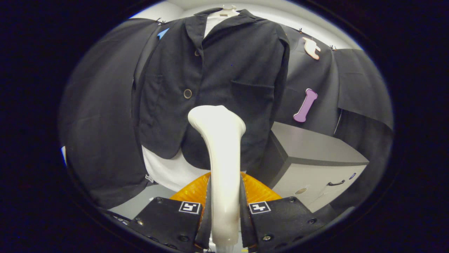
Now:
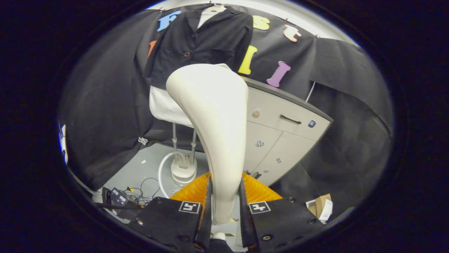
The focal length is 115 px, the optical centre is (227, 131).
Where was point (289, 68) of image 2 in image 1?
[316, 96]
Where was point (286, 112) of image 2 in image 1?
[336, 178]
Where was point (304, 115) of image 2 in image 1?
[347, 171]
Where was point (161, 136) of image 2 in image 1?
hidden
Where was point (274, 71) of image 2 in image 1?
[301, 103]
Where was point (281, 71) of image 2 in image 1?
[309, 101]
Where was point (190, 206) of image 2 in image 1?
on the gripper
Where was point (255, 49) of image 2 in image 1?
hidden
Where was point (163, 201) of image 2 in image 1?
on the gripper
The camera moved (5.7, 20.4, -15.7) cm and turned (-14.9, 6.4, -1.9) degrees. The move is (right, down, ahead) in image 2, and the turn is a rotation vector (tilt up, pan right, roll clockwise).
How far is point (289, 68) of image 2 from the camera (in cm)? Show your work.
Same point in image 1: (316, 96)
Lens distortion: too large to triangulate
Estimated depth ≈ 77.6 cm
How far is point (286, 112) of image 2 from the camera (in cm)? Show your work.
Same point in image 1: (336, 178)
Lens distortion: too large to triangulate
Estimated depth ≈ 42.0 cm
